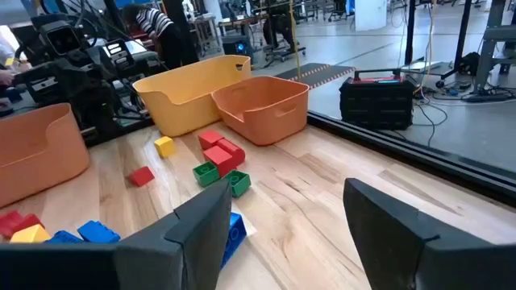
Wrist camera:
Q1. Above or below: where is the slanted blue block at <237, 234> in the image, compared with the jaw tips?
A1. Below.

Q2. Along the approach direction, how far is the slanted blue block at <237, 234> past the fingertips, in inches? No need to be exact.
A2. Approximately 6 inches.

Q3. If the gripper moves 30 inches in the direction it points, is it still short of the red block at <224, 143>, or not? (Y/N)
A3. N.

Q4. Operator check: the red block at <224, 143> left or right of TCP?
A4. Left.

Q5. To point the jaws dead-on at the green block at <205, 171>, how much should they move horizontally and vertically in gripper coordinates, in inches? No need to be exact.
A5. Left by 4 inches, then down by 5 inches.

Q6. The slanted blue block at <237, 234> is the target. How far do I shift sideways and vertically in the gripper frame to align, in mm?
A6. Left by 39 millimetres, then down by 141 millimetres.

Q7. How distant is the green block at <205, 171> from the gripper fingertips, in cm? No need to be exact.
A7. Approximately 32 centimetres.

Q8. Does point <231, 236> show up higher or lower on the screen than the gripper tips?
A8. Lower.

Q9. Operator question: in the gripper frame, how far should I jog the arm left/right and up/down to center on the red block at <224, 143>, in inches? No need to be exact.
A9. Left by 3 inches, then down by 4 inches.

